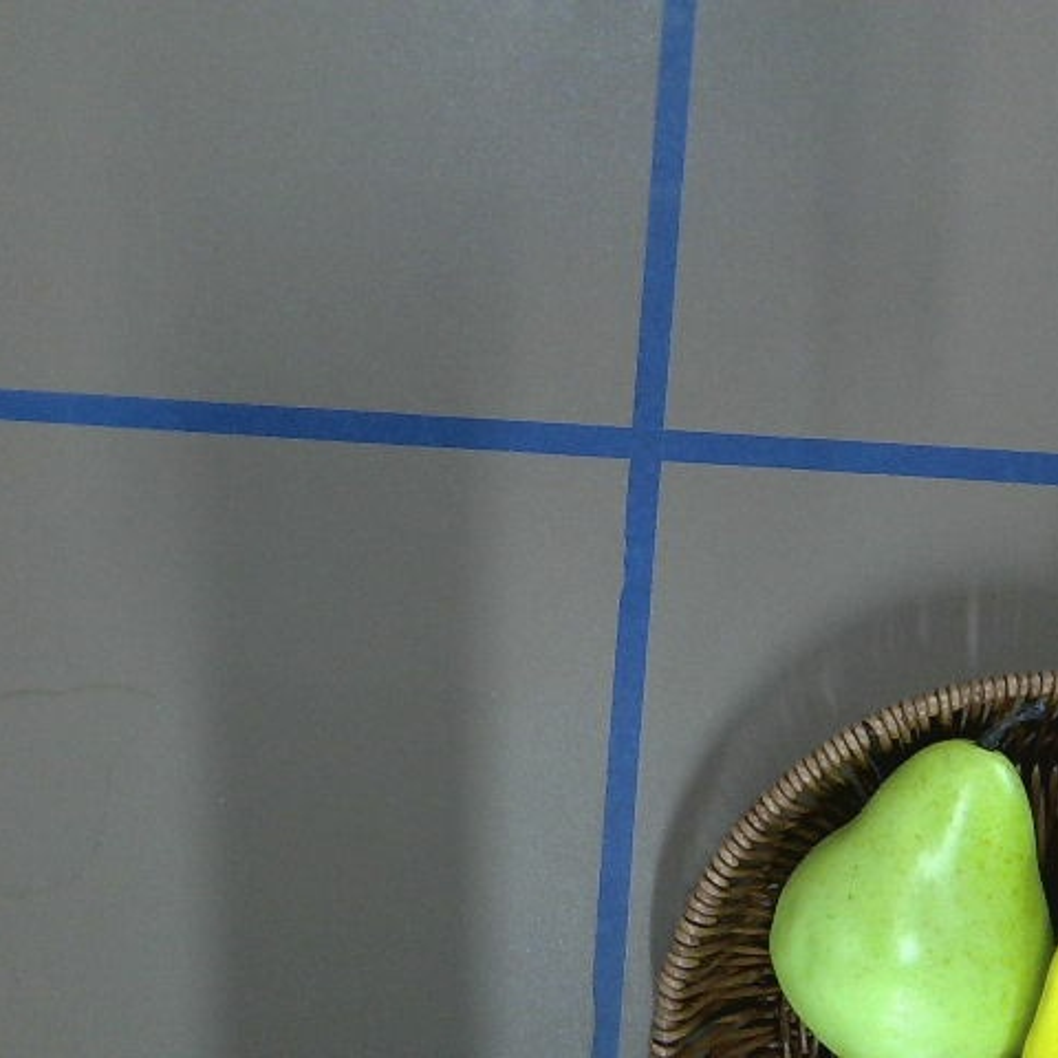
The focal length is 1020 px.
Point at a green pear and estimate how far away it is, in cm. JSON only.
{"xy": [911, 931], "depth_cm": 26.1}
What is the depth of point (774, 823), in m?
0.29
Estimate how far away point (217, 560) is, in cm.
33.0
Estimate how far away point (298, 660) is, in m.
0.33
